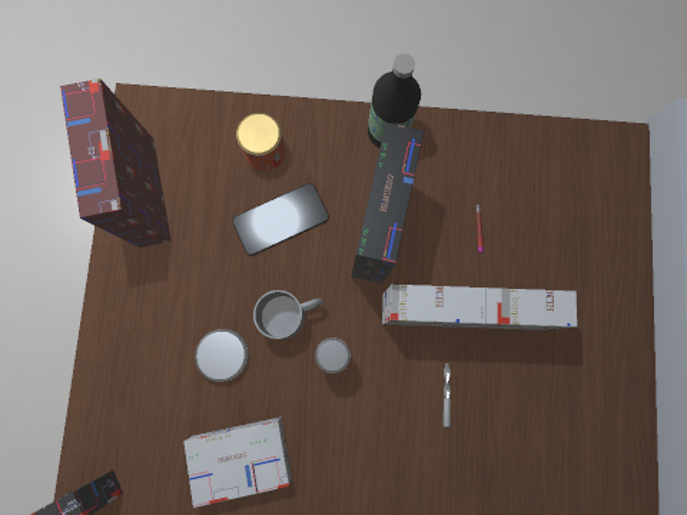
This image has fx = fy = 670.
How do the can near (222, 355) and the box near (388, 203) compare, which is closer to the camera? Answer in a sentence. The can near (222, 355) and the box near (388, 203) differ in depth, and the closer of them is the box.
Depth reading at the mug near (281, 314), in inches? Answer in a sentence. In camera coordinates, the mug near (281, 314) has a depth of 46.1 inches.
Does the spot at pixel (153, 149) lie farther from the camera than the spot at pixel (299, 79)? no
Give me the depth of the spot at pixel (259, 462). Answer in inches. Answer in a sentence. The range from the camera to the spot at pixel (259, 462) is 42.6 inches.
